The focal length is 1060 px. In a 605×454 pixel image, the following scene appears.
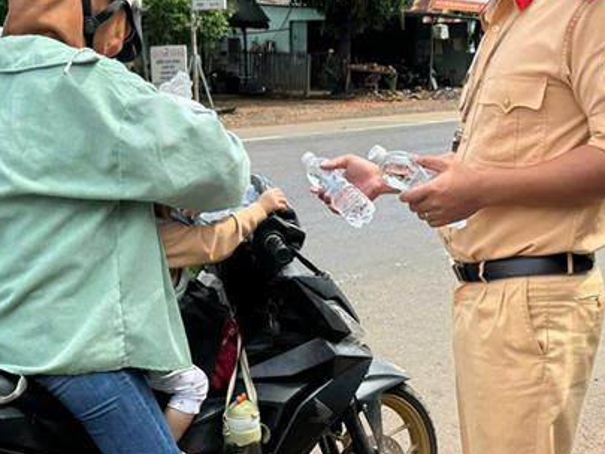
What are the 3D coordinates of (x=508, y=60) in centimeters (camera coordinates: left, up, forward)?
(-44, 35, 226)

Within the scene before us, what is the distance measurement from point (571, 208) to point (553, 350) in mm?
302

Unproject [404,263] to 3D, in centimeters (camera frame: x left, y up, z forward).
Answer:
(-71, -26, 738)

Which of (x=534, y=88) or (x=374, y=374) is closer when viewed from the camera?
(x=534, y=88)

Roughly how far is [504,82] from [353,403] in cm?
113

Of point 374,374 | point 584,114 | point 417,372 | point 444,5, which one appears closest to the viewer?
point 584,114

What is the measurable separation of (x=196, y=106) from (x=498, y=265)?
73cm

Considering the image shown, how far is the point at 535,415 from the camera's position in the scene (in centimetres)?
223

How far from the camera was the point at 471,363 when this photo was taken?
7.59ft

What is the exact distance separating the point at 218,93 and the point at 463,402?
2780 centimetres

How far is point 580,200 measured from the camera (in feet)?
7.09

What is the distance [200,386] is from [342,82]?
2798cm

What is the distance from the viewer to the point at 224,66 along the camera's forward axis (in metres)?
29.7

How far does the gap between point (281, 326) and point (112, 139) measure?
0.89m

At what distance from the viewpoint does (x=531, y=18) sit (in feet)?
7.35

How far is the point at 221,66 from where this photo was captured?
29.6m

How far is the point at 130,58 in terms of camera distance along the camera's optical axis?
8.21 feet

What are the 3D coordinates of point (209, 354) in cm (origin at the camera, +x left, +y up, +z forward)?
(24, -33, 273)

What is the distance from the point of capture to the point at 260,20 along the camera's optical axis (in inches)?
1243

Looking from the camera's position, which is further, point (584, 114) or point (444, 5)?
point (444, 5)

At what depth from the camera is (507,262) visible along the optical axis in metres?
2.26

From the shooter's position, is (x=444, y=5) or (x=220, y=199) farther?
(x=444, y=5)

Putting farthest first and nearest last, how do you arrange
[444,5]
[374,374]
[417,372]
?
1. [444,5]
2. [417,372]
3. [374,374]
